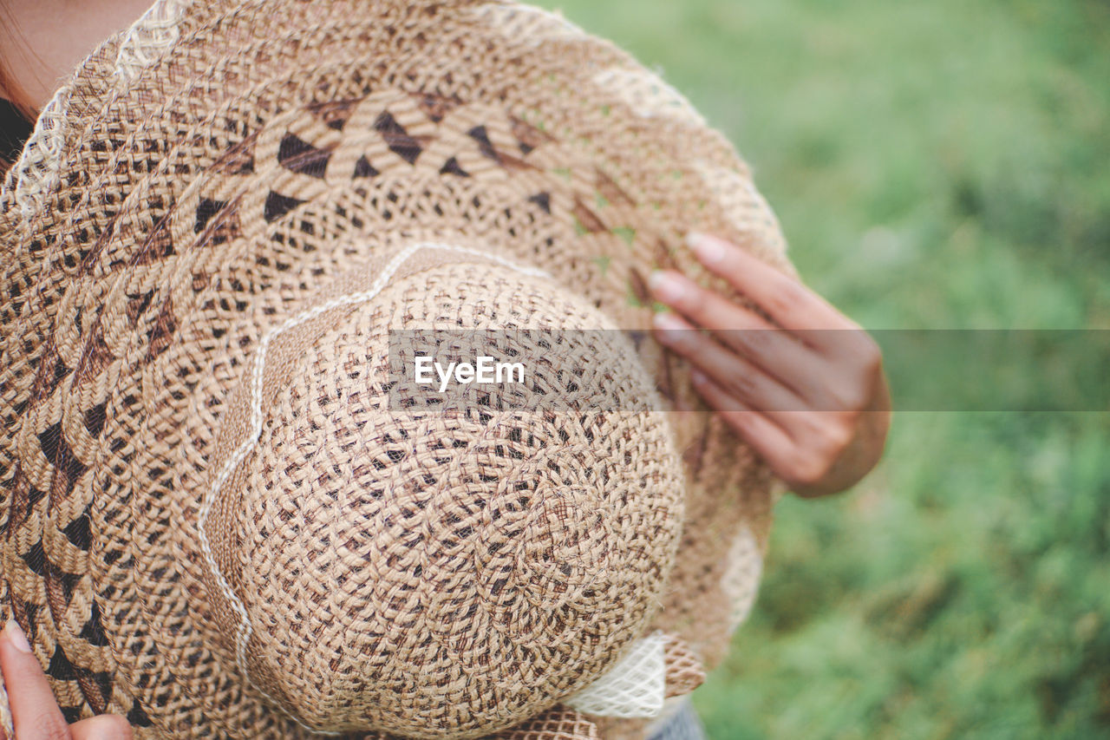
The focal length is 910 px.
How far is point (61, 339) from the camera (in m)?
0.350
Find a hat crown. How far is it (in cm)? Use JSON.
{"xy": [448, 515], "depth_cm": 31.2}
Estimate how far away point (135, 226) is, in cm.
35.9
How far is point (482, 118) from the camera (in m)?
0.423
